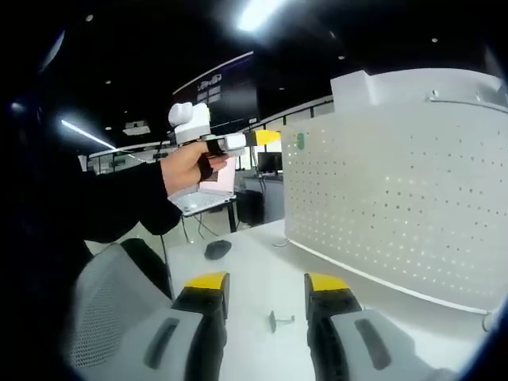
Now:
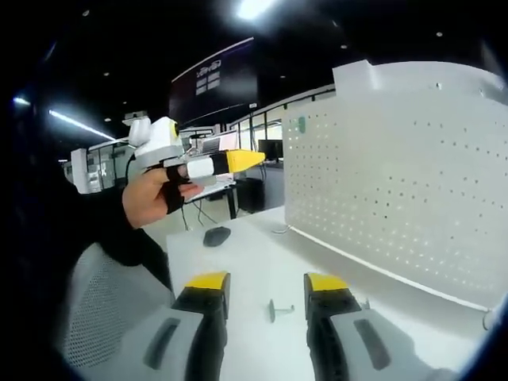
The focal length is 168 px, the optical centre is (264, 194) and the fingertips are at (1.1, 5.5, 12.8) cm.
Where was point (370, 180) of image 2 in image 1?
[367, 194]
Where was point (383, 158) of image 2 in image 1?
[380, 172]
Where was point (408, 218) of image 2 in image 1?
[405, 229]
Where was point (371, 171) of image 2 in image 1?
[368, 185]
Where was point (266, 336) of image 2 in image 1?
[267, 345]
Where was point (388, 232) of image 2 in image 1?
[386, 244]
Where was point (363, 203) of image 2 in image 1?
[361, 216]
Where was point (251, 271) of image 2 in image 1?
[252, 283]
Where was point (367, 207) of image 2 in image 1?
[365, 220]
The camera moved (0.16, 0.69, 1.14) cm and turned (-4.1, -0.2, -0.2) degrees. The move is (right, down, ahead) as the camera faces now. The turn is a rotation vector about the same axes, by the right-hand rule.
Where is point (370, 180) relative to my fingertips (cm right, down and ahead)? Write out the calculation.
Match in image 1: (367, 194)
Lens distortion: too large to triangulate
Estimated depth ≈ 28.2 cm
Right of the camera ≈ 20.7 cm
Down from the camera ≈ -2.8 cm
From the fingertips = (right, down, depth) − fingertips = (20.7, -2.8, 28.2) − (1.1, 5.5, 12.8) = (19.6, -8.3, 15.4) cm
Would the fingertips close on that exact spot? no
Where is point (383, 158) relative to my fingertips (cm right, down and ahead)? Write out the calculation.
Match in image 1: (380, 172)
Lens distortion: too large to triangulate
Estimated depth ≈ 24.7 cm
Right of the camera ≈ 21.9 cm
Down from the camera ≈ -6.7 cm
From the fingertips = (right, down, depth) − fingertips = (21.9, -6.7, 24.7) − (1.1, 5.5, 12.8) = (20.8, -12.2, 11.9) cm
Would the fingertips close on that exact spot? no
